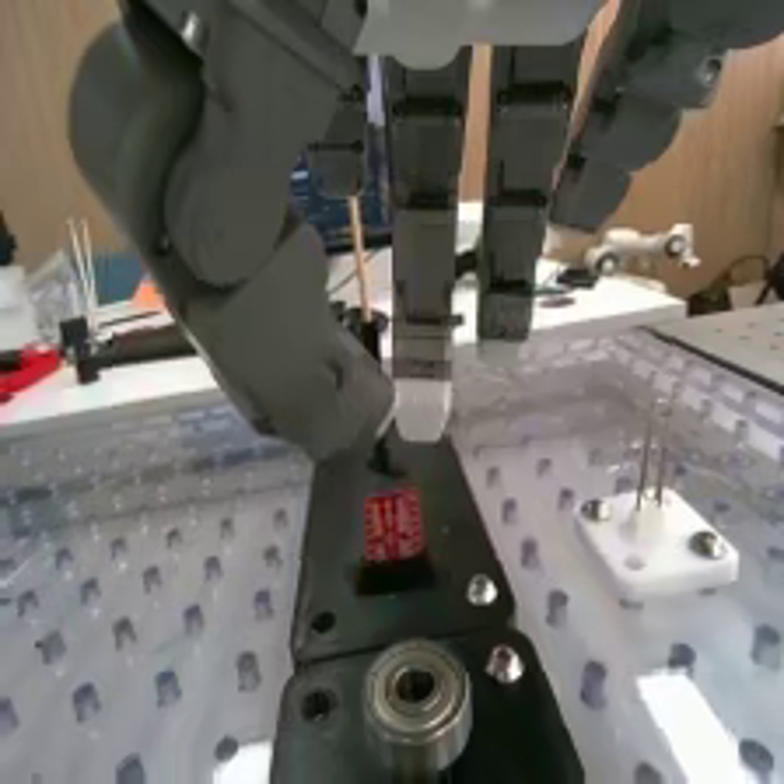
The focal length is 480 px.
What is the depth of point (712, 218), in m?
2.589
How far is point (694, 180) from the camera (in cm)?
254.2
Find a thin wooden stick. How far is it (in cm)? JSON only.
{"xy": [358, 236], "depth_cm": 27.5}
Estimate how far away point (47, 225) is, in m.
2.485
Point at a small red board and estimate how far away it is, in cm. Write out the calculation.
Position in the image: (393, 519)
Opposite edges: (365, 525), (421, 525)
Apparent size = 421 - 365 = 56 px
Physical size ≈ 1.9 cm
Distance from the camera = focal length · physical size / apparent size = 480 · 1.9 / 56 = 16.3 cm
